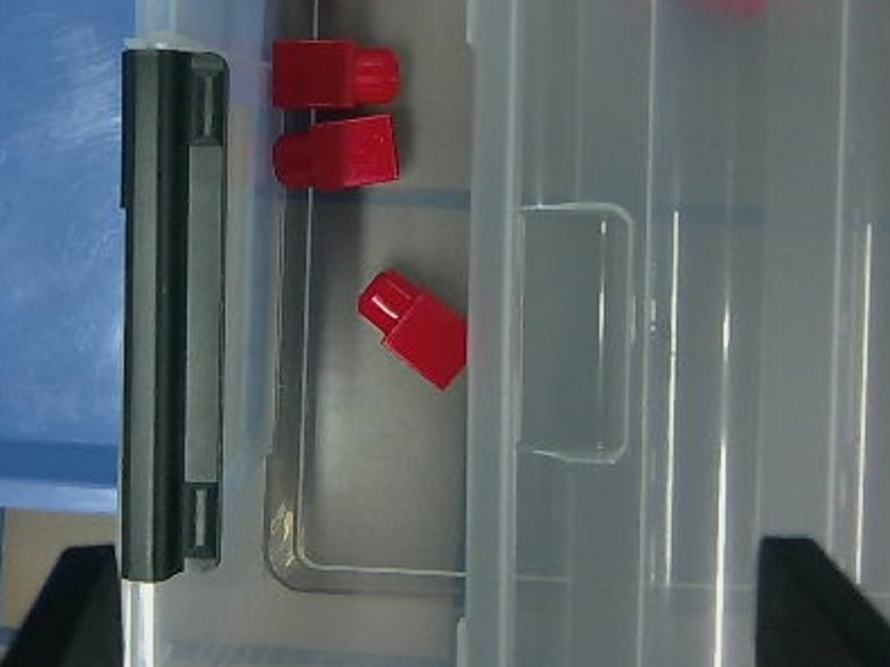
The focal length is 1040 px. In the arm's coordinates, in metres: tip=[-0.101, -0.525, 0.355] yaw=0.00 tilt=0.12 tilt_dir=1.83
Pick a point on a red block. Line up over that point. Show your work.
Red block: pixel (422, 330)
Where the gripper would land: (406, 315)
Error right in the image ~ 0.007 m
Error up in the image ~ -0.006 m
Image right, in the arm's axes = (cos(yaw), sin(yaw)) = (cos(0.00), sin(0.00)) = (1.000, 0.000)
Image up, in the arm's axes = (-sin(yaw), cos(yaw)) = (0.000, 1.000)
Move = error right * image right + error up * image up = 0.007 * (1.000, 0.000) + (-0.006) * (0.000, 1.000) = (0.007, -0.006) m
New position = tip + move = (-0.101, -0.525) + (0.007, -0.006) = (-0.094, -0.531) m
Distance to move = sqrt(0.007**2 + (-0.006)**2) = 0.009 m
Lined up before moving (within 0.02 m)? 0.009 < 0.02, so yes
